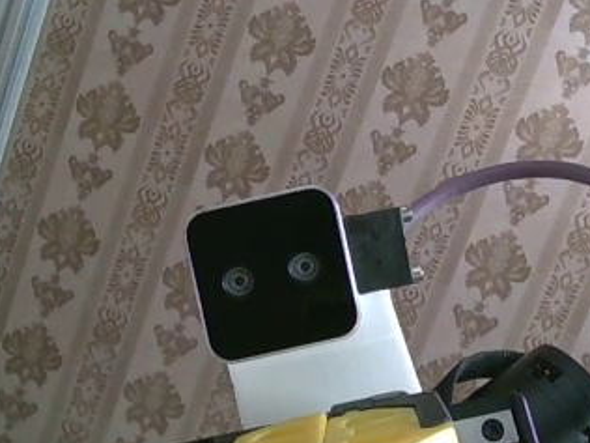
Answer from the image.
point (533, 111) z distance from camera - 699 millimetres
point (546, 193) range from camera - 707 millimetres
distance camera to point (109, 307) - 785 millimetres
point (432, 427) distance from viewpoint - 129 millimetres
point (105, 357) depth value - 793 millimetres
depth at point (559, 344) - 723 millimetres
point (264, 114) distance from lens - 736 millimetres
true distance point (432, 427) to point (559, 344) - 649 millimetres
